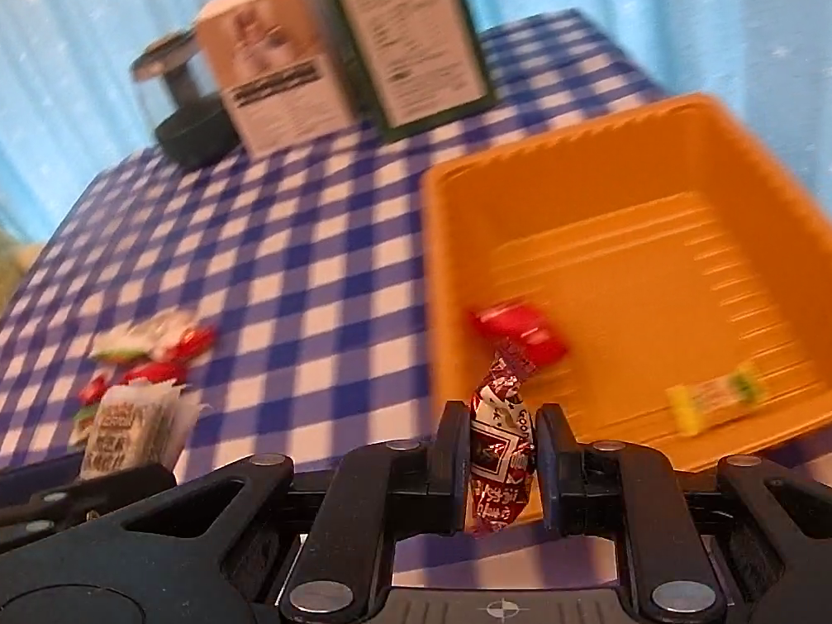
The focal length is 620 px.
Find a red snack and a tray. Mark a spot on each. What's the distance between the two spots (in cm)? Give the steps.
Red snack: pixel (514, 319), depth ~ 31.3 cm
Tray: pixel (666, 245), depth ~ 40.5 cm
Offset in the image plane ~ 11.2 cm
Depth offset = 40.5 - 31.3 = 9.2 cm
Straight-line distance = sqrt(offset in the image plane**2 + depth offset**2) = sqrt(11.2**2 + 9.2**2) = 14.5 cm
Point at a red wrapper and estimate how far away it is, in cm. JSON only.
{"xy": [501, 423], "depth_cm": 13.0}
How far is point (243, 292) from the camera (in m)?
0.486
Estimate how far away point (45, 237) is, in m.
1.304
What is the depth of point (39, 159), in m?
1.141
